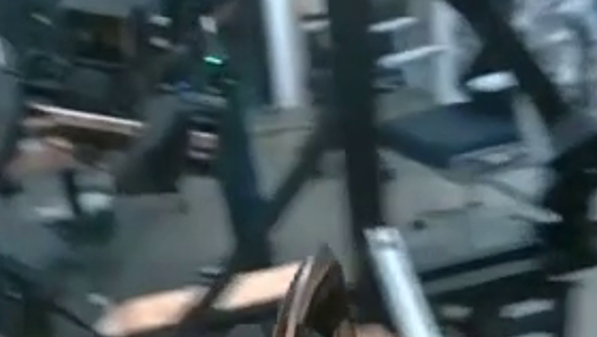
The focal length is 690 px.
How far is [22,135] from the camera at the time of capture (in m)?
0.448

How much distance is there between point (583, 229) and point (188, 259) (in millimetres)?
2295

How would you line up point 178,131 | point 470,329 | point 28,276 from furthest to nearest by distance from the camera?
point 470,329, point 28,276, point 178,131

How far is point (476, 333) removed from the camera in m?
0.787

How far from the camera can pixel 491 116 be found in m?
2.717

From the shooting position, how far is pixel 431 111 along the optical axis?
9.547 ft

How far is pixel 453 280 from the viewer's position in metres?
0.790

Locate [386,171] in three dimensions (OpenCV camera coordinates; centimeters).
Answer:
(8.6, 0.5, 71.3)

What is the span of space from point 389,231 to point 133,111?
1.109 feet

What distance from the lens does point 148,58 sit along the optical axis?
1.600 ft

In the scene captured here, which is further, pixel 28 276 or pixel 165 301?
pixel 165 301

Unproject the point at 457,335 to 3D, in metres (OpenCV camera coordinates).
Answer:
(0.179, 0.192, 0.799)

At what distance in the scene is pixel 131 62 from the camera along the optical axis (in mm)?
476

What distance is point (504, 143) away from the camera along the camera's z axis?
99.83 inches

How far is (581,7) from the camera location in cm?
231.6

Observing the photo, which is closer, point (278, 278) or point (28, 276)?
point (28, 276)

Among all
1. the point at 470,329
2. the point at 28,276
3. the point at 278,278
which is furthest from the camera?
the point at 278,278

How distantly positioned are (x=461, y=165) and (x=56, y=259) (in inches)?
79.48

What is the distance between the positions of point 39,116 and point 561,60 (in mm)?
2188

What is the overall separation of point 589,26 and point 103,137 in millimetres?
2154

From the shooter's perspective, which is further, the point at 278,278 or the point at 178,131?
the point at 278,278

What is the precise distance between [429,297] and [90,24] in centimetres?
48.2

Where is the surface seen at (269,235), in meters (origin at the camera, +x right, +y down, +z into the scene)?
(-0.030, 0.068, 0.689)
